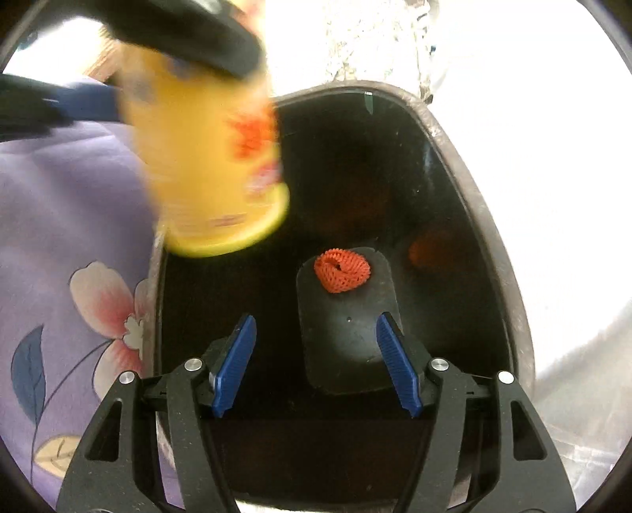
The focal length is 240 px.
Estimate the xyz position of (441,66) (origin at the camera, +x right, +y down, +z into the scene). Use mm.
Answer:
(171, -259, 225)

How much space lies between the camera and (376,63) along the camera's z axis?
0.368 meters

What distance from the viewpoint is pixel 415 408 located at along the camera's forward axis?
0.199ft

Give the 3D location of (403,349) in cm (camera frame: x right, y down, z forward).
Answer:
(3.3, 3.6, 8.4)

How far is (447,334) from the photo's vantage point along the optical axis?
152 mm

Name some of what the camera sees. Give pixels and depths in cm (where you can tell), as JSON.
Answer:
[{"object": "purple flowered cloth", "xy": [71, 237]}, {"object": "bin", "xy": [486, 221], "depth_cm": 10.2}, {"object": "orange mesh net", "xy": [342, 272]}]

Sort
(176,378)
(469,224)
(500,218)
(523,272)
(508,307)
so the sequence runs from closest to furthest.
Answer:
(176,378) → (508,307) → (469,224) → (523,272) → (500,218)

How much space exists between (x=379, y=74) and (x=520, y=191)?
40.0 cm

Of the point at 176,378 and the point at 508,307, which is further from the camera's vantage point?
the point at 508,307

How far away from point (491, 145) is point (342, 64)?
35.6 cm

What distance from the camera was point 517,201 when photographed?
157 mm

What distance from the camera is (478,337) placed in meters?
0.108

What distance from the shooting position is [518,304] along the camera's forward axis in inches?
3.38

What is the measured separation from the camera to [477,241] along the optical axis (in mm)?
104

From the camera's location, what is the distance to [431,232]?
6.36 inches

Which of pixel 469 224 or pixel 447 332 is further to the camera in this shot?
pixel 447 332

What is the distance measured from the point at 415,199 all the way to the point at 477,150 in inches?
4.37

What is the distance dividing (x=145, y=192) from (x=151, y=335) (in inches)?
4.98
